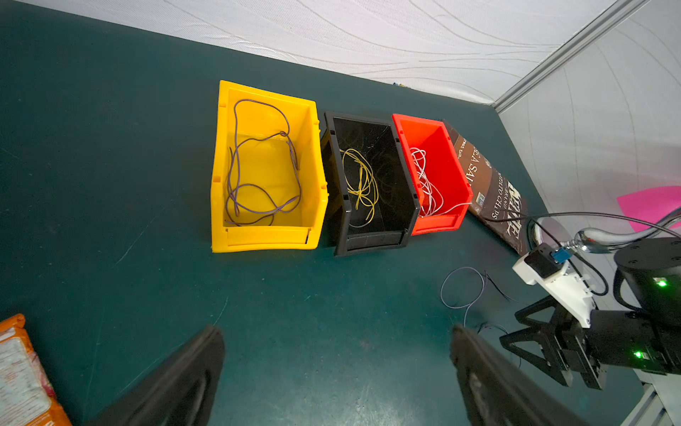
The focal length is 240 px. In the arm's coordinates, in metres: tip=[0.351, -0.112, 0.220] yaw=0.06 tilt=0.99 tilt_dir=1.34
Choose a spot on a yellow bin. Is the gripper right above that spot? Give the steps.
Yellow bin: at (294, 229)
Going straight down, the gripper lands at: (261, 335)
Offset right in the image ≈ 0.018 m
Offset up in the image ≈ 0.105 m
Image right, in the arm's axes = (cos(yaw), sin(yaw)) = (cos(0.06), sin(0.06)) = (0.998, 0.060)
Image up, in the arm's axes = (-sin(yaw), cos(yaw)) = (-0.060, 0.998)
Move = offset right × image right + offset up × image up = 0.018 × (0.998, 0.060) + 0.105 × (-0.060, 0.998) = (0.012, 0.106) m
Target = tip + move = (0.351, -0.112) + (0.012, 0.106) = (0.363, -0.006) m
Length of the move = √(0.012² + 0.106²) = 0.107 m
Lined up (within 0.02 m)? 0.107 ≥ 0.02, so no
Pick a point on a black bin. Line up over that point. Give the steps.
Black bin: at (370, 135)
Going straight down, the gripper lands at: (261, 335)
Offset right in the image ≈ 0.128 m
Offset up in the image ≈ 0.270 m
Image right, in the arm's axes = (cos(yaw), sin(yaw)) = (cos(0.06), sin(0.06)) = (0.998, 0.060)
Image up, in the arm's axes = (-sin(yaw), cos(yaw)) = (-0.060, 0.998)
Move = offset right × image right + offset up × image up = 0.128 × (0.998, 0.060) + 0.270 × (-0.060, 0.998) = (0.112, 0.277) m
Target = tip + move = (0.351, -0.112) + (0.112, 0.277) = (0.463, 0.165) m
Length of the move = √(0.112² + 0.277²) = 0.299 m
Lined up before moving (within 0.02 m)? 0.299 ≥ 0.02, so no
